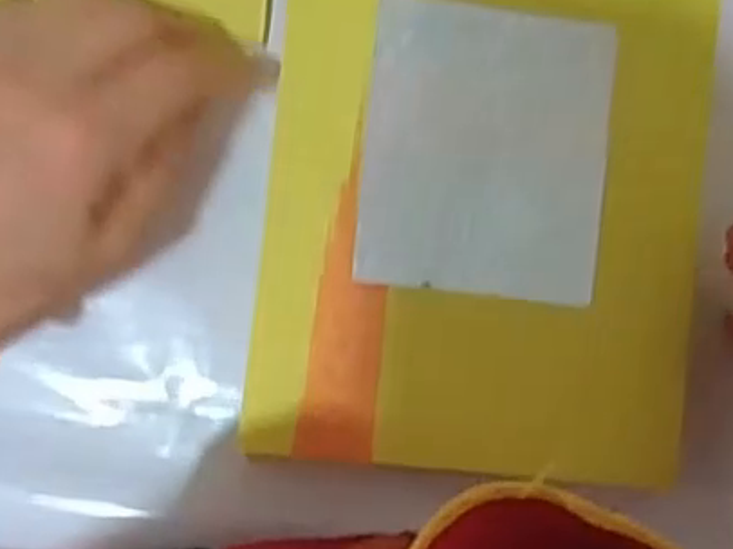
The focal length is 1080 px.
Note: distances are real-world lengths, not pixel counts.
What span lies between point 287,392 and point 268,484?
4.6 cm

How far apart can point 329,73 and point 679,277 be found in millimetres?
148

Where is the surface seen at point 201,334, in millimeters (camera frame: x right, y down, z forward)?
(-61, 23, 413)

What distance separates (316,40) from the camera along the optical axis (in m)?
0.392

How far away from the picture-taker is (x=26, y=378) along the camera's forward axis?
1.304ft

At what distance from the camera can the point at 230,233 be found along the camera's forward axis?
16.41 inches

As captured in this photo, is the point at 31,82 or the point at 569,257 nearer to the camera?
the point at 31,82

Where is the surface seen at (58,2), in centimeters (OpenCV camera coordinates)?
(-8.5, -7.5, 31.5)

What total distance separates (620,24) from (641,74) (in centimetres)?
2.1

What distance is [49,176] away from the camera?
292 millimetres

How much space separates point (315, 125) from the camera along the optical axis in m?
0.389

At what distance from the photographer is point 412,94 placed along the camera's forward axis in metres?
0.394

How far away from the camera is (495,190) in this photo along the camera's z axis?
1.283 ft

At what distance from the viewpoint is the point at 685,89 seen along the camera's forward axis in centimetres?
39.9

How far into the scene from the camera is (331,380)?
0.379 meters

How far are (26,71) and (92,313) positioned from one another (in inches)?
5.30

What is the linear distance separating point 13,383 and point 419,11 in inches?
7.78

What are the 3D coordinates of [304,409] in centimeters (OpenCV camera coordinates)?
(-2.1, 4.7, 37.6)

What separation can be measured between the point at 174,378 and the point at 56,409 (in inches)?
1.67
